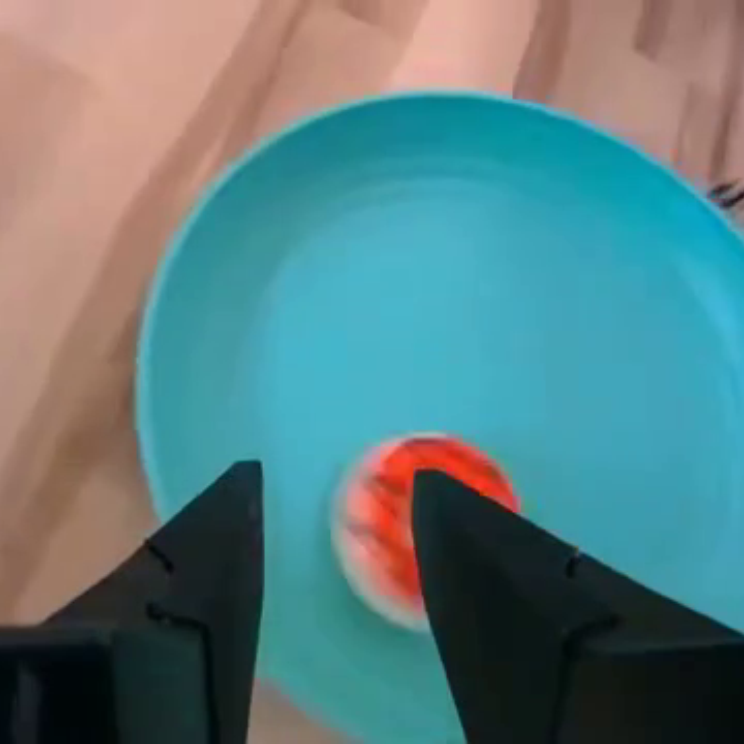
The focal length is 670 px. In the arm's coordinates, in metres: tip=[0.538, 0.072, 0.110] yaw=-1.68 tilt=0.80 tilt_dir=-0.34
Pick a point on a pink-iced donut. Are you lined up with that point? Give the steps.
Pink-iced donut: at (383, 509)
Spot straight below the gripper: (261, 568)
Offset right in the image ≈ 0.025 m
Offset up in the image ≈ 0.011 m
Image right, in the arm's axes = (cos(yaw), sin(yaw)) = (cos(-1.68), sin(-1.68)) = (-0.109, -0.994)
Image up, in the arm's axes = (-sin(yaw), cos(yaw)) = (0.994, -0.109)
Move = offset right · image right + offset up · image up = 0.025 · (-0.109, -0.994) + 0.011 · (0.994, -0.109) = (0.008, -0.026) m
New position = tip + move = (0.538, 0.072) + (0.008, -0.026) = (0.546, 0.046) m
Distance to move = √(0.008² + (-0.026)²) = 0.027 m
Lined up (within 0.02 m)? 0.027 ≥ 0.02, so no
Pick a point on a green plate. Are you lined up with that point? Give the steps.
Green plate: at (612, 311)
Spot straight below the gripper: (261, 568)
Offset right in the image ≈ 0.110 m
Offset up in the image ≈ 0.080 m
Image right, in the arm's axes = (cos(yaw), sin(yaw)) = (cos(-1.68), sin(-1.68)) = (-0.109, -0.994)
Image up, in the arm's axes = (-sin(yaw), cos(yaw)) = (0.994, -0.109)
Move = offset right · image right + offset up · image up = 0.110 · (-0.109, -0.994) + 0.080 · (0.994, -0.109) = (0.068, -0.118) m
New position = tip + move = (0.538, 0.072) + (0.068, -0.118) = (0.606, -0.046) m
Distance to move = √(0.068² + (-0.118)²) = 0.136 m
Lined up (within 0.02 m)? 0.136 ≥ 0.02, so no
